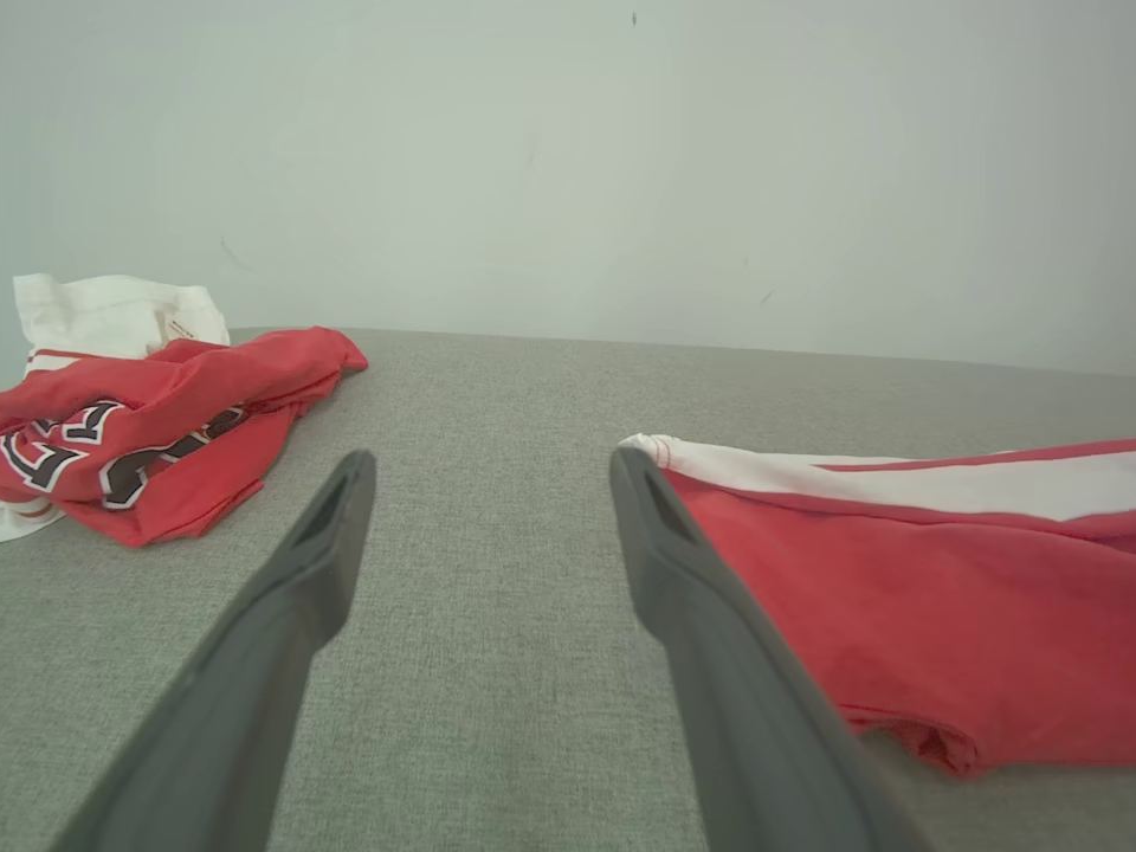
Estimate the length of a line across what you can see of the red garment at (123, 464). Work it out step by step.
Physical size ≈ 8.5 cm
Edge pixels: (103, 357), (139, 545)
Apparent size = √((139 − 103)² + (545 − 357)²) = 191 px
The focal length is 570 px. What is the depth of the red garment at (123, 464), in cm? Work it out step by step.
Distance from the camera = focal length × physical size ÷ apparent size = 570 × 8.5 ÷ 191 = 25.4 cm
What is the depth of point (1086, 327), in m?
0.615
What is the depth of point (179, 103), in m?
0.540
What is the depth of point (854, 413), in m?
0.368
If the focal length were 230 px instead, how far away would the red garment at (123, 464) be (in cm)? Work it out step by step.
Distance from the camera = focal length × physical size ÷ apparent size = 230 × 8.5 ÷ 191 = 10.2 cm
